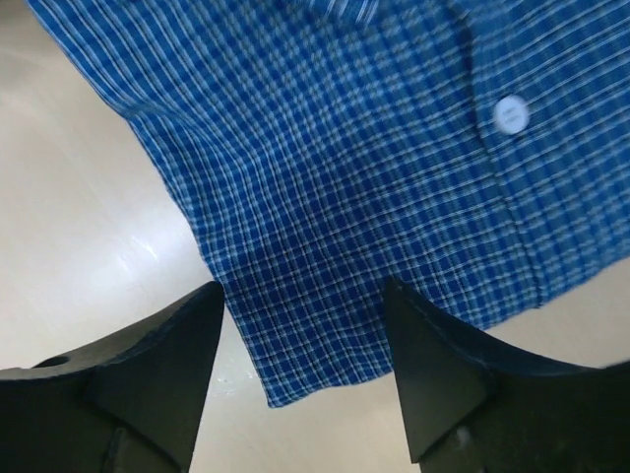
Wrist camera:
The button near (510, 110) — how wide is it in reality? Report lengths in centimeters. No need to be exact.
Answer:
1 centimeter
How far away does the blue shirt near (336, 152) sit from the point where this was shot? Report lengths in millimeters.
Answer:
142 millimeters
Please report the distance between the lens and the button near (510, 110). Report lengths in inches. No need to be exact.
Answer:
5 inches
